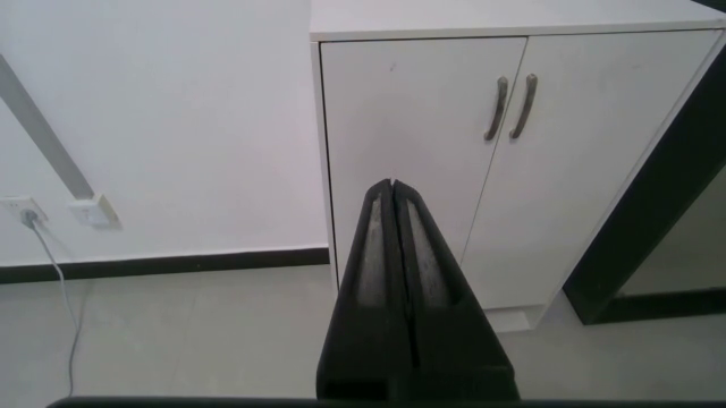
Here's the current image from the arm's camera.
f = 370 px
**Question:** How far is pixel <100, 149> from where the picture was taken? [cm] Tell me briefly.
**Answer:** Close to 75 cm.

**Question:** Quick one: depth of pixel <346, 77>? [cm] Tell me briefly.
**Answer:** 41 cm.

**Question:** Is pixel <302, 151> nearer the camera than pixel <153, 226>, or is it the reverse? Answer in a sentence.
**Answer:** It's pixel <302, 151>.

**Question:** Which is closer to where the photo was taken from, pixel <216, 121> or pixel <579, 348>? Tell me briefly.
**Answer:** Closer: pixel <216, 121>

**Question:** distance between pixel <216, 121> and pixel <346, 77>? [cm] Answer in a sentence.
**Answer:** They're about 42 cm apart.

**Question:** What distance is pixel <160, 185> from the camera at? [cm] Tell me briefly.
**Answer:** Close to 83 cm.

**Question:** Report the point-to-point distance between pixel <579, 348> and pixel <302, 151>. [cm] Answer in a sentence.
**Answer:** My estimate is 84 cm.

